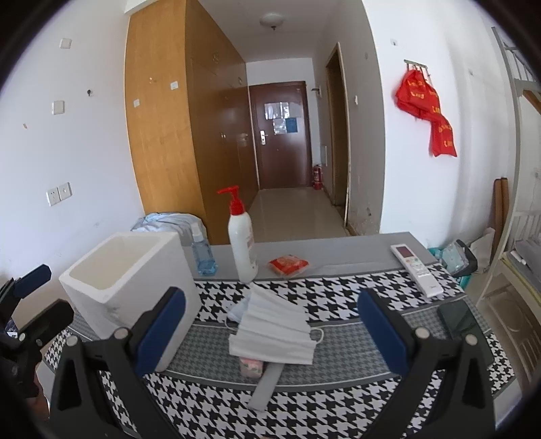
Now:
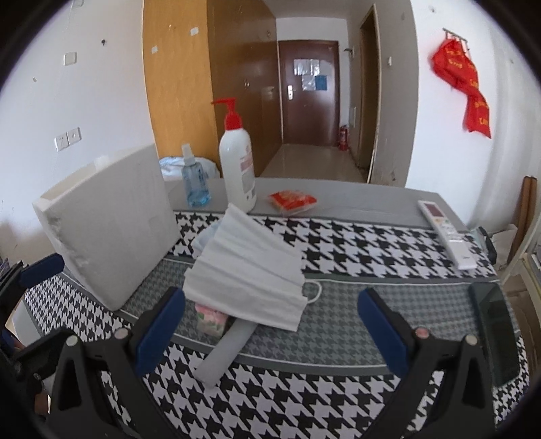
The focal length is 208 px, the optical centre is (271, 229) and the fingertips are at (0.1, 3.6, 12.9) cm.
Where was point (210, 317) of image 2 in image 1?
[252, 365]
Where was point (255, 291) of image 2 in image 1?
[282, 343]
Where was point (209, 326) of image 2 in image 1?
[253, 371]
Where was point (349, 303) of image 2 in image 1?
[345, 339]
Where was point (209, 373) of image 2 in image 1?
[258, 403]
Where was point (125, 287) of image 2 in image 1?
[168, 352]
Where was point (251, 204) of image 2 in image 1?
[255, 271]
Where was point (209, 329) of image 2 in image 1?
[252, 373]
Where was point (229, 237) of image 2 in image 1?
[258, 309]
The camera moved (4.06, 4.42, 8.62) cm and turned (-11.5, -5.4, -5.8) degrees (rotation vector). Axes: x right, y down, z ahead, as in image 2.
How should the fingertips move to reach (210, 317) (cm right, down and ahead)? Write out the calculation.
Match in image 1: (252, 365)
Lens distortion: large, but it mostly cancels out here
With the camera's turn undone = (252, 365) rotated by (11.5, 5.4, 5.8) degrees = (262, 310)
Parallax in x = 262 - 210 = 52 px
Pixels from centre = 262 - 271 = -9 px
Depth = (focal length · move right - pixels from centre · move ahead) / parallax = (208 · 4.06 - (-9) · 8.62) / 52 = (844.48 - (-77.58)) / 52 = 922.06 / 52 = 17.7 cm
Right of the camera ≈ -5.7 cm
Down from the camera ≈ 8.3 cm
From the fingertips = (right, down, depth) - fingertips = (-5.7, 8.3, 17.7) - (0.1, 3.6, 12.9) = (-5.8, 4.7, 4.8) cm
If I closed now, would that point be between the fingertips? no
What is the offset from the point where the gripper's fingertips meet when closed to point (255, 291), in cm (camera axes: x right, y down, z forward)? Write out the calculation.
Match in image 1: (282, 343)
Lens distortion: large, but it mostly cancels out here
With the camera's turn undone = (282, 343) rotated by (11.5, 5.4, 5.8) degrees = (291, 295)
Parallax in x = 291 - 255 = 36 px
Pixels from centre = 291 - 271 = 20 px
Depth = (focal length · move right - pixels from centre · move ahead) / parallax = (208 · 4.06 - 20 · 8.62) / 36 = (844.48 - 172.4) / 36 = 672.08 / 36 = 18.7 cm
Right of the camera ≈ -1.4 cm
Down from the camera ≈ 5.8 cm
From the fingertips = (right, down, depth) - fingertips = (-1.4, 5.8, 18.7) - (0.1, 3.6, 12.9) = (-1.5, 2.2, 5.8) cm
If I closed now, would that point be between the fingertips? no
